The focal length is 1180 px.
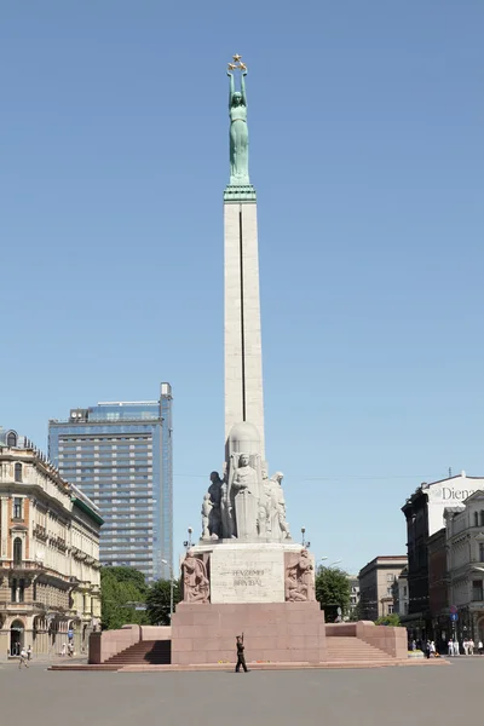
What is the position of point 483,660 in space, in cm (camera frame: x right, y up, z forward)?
(1353, -1665, 6631)

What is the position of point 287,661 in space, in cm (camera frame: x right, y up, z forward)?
(173, -1134, 4500)

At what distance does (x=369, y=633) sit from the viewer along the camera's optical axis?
50.9 m

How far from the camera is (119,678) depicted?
3847 cm

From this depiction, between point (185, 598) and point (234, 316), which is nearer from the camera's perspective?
point (185, 598)

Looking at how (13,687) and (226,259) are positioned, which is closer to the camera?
(13,687)

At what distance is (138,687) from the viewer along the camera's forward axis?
32500mm

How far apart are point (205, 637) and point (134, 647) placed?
22.0ft

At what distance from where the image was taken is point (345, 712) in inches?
926

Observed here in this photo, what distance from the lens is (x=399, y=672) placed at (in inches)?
1549

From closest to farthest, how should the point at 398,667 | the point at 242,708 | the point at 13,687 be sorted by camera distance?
the point at 242,708 → the point at 13,687 → the point at 398,667

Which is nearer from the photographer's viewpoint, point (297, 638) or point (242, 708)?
point (242, 708)

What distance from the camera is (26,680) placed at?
1588 inches

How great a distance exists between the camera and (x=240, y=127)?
2419 inches

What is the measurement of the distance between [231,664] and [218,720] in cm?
2212

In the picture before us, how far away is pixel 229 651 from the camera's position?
44969 mm

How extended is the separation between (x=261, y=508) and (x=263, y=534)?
44.8 inches

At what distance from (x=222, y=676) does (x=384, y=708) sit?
13.9 m

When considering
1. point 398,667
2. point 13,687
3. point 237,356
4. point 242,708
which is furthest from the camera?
point 237,356

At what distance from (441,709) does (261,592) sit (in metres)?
23.5

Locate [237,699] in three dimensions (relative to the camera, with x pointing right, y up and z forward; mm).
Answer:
(-97, -7726, 27125)

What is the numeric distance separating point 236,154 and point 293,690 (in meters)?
36.5

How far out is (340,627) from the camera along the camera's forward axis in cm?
5472
